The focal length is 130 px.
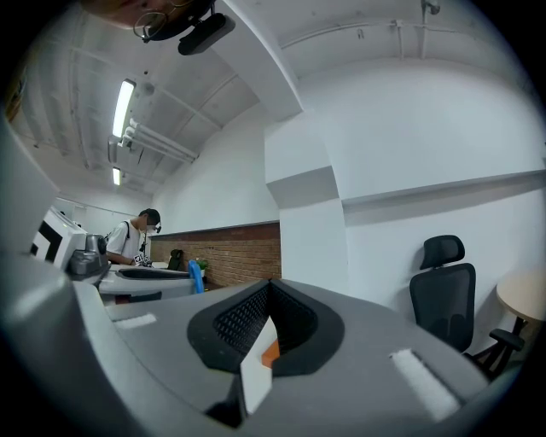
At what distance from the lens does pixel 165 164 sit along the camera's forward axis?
2.631 m

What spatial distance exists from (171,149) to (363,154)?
9.186 feet

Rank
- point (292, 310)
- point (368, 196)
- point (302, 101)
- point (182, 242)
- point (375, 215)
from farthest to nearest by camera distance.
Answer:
point (182, 242)
point (302, 101)
point (375, 215)
point (368, 196)
point (292, 310)

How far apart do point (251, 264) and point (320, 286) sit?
2.347ft

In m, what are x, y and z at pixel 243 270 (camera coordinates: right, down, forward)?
(-0.296, 0.548, 1.229)

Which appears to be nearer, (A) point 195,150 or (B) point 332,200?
(B) point 332,200

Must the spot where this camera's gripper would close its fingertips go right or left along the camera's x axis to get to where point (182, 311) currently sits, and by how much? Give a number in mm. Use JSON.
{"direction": "left", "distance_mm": 39}

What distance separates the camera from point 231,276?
1297mm

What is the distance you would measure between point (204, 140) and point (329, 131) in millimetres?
2297

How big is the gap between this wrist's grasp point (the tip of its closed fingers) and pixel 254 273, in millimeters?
1171

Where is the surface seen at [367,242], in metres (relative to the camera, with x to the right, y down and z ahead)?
(0.621, 0.176, 0.727)

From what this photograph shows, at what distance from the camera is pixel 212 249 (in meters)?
1.545

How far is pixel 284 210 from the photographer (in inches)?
34.91

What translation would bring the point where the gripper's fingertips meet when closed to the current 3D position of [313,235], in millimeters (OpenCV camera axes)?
(253, 62, 646)

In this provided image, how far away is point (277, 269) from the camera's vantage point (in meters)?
1.045

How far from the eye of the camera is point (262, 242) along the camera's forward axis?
116.9 centimetres

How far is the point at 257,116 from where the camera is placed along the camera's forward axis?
4.539 ft

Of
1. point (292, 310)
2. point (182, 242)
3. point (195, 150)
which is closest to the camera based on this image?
point (292, 310)

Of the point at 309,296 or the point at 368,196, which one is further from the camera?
the point at 368,196

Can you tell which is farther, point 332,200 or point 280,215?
point 280,215

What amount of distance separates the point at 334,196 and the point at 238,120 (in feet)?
5.846

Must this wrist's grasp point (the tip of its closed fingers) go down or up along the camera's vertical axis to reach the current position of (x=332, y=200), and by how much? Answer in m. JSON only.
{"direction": "up", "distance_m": 0.148}

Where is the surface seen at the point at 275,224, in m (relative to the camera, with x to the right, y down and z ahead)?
(0.028, 0.070, 1.126)

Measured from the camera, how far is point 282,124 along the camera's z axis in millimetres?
839

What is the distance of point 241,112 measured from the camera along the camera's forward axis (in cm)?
161.2

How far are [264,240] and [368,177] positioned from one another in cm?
95.1

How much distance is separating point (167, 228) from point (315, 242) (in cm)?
300.4
